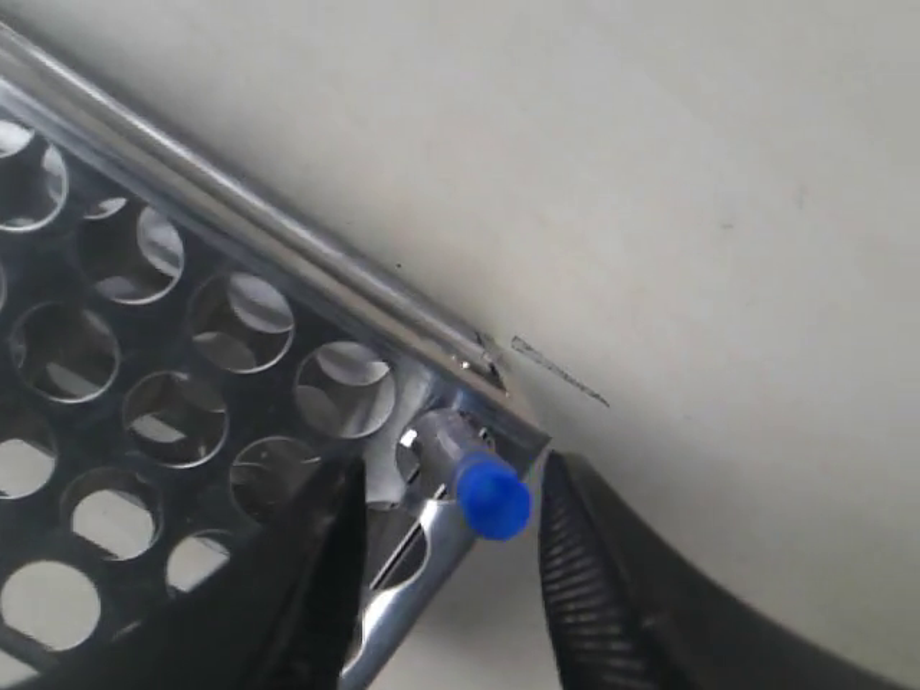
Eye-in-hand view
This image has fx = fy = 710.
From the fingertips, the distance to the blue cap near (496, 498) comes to 0.3 inches.
